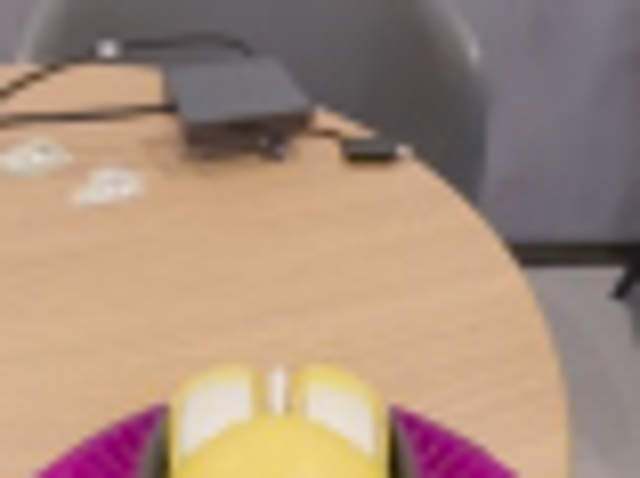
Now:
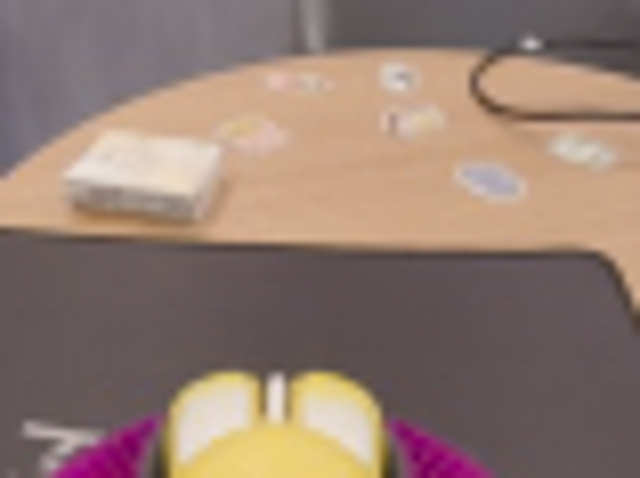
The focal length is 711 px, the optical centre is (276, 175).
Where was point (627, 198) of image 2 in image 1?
[25, 205]
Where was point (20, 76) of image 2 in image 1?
out of view
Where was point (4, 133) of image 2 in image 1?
out of view
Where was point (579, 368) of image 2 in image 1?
out of view
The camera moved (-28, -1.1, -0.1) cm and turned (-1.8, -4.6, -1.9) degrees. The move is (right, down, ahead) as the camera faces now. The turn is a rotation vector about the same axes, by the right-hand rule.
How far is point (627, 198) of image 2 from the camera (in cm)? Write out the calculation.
Match in image 1: (25, 205)
Lens distortion: too large to triangulate
Estimated depth ≈ 33.9 cm
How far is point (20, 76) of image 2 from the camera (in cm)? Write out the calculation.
Match in image 1: out of view, so can't triangulate
Estimated depth ≈ 158.5 cm
